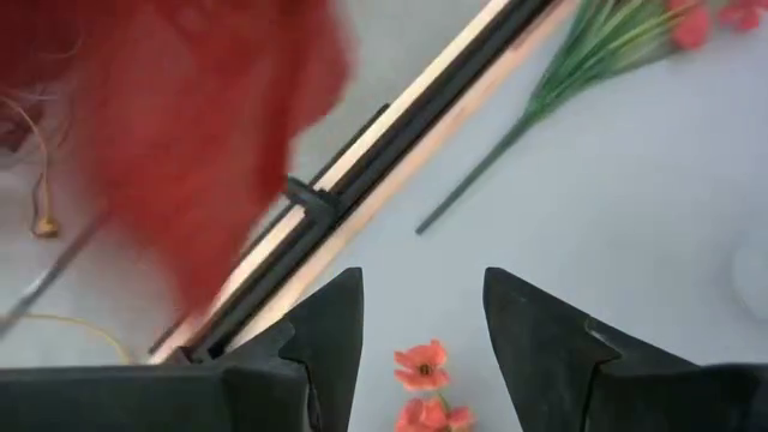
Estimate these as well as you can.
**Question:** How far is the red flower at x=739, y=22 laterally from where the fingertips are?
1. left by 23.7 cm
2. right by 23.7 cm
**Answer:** 2

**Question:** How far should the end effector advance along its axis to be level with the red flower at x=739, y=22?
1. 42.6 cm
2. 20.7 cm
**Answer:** 2

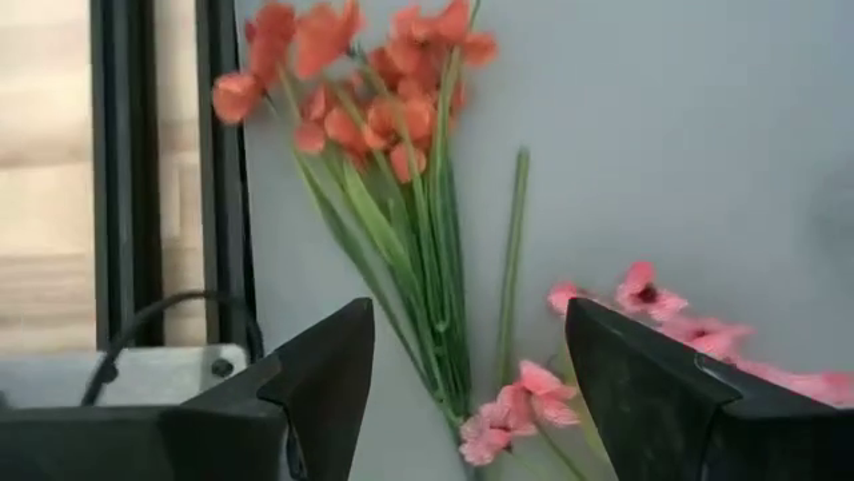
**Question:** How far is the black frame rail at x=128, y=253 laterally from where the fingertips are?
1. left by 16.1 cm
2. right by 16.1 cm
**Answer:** 1

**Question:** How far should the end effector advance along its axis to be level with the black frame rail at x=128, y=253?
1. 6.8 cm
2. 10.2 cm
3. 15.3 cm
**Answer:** 2

